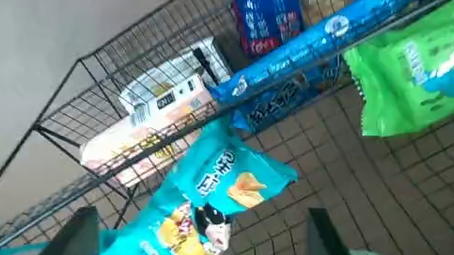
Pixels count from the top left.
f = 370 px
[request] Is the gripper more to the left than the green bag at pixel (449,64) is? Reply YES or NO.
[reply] YES
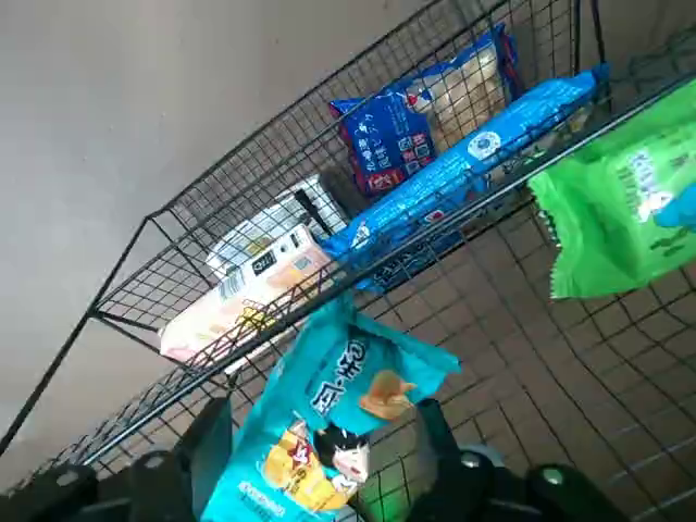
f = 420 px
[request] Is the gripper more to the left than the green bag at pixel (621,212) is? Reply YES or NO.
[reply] YES
